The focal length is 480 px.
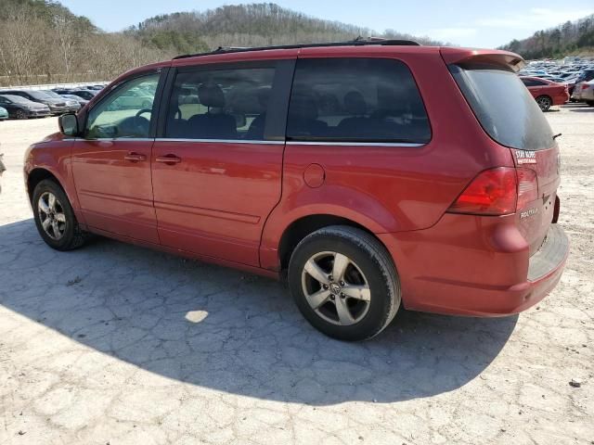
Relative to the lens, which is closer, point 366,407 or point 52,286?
point 366,407

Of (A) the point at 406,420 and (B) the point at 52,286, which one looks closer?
(A) the point at 406,420

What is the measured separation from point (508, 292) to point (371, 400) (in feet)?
3.09

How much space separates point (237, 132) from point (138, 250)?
2.20 meters

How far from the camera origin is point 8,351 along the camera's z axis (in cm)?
315

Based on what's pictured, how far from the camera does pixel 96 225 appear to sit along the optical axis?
4594 millimetres

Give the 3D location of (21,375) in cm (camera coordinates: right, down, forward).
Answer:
(-165, 92, 289)

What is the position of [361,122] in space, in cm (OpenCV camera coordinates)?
(39, -61, 294)

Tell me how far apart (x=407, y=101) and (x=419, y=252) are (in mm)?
871

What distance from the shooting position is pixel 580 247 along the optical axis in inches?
188

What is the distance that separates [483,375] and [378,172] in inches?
52.6

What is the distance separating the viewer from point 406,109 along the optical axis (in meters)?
2.78

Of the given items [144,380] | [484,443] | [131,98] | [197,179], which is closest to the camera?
[484,443]

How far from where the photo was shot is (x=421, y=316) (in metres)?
3.53

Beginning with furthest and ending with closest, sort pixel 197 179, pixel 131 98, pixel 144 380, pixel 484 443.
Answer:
pixel 131 98 → pixel 197 179 → pixel 144 380 → pixel 484 443

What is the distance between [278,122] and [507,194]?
1.50 meters

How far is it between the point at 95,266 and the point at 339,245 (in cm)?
274

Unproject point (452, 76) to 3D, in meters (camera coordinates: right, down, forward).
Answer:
(0.86, -0.81, 2.68)

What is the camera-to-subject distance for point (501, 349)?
310 centimetres

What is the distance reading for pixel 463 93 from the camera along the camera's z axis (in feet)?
8.69

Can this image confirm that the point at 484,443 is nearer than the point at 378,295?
Yes

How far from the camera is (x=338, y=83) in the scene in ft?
9.99

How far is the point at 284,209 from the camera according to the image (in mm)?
3184
